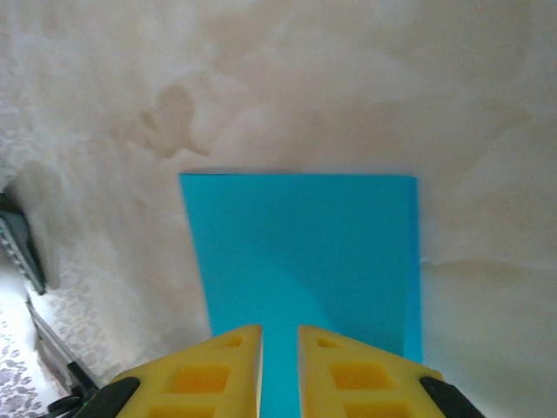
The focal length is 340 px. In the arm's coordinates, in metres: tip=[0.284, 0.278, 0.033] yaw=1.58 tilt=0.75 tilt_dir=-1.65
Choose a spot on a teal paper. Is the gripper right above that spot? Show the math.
Teal paper: at (297, 248)
Where the gripper would land: (325, 306)
Offset right in the picture ≈ -0.012 m
Offset up in the picture ≈ 0.016 m
Picture right, in the arm's axes = (cos(yaw), sin(yaw)) = (cos(1.58), sin(1.58)) = (-0.009, 1.000)
Picture up, in the arm's axes = (-sin(yaw), cos(yaw)) = (-1.000, -0.009)
Move = offset right × picture right + offset up × picture up = -0.012 × (-0.009, 1.000) + 0.016 × (-1.000, -0.009) = (-0.016, -0.012) m
Target = tip + move = (0.284, 0.278) + (-0.016, -0.012) = (0.268, 0.266) m
Distance to move = √((-0.016)² + (-0.012)²) = 0.02000 m
Lined up (within 0.02 m)? 0.02000 ≥ 0.02, so no
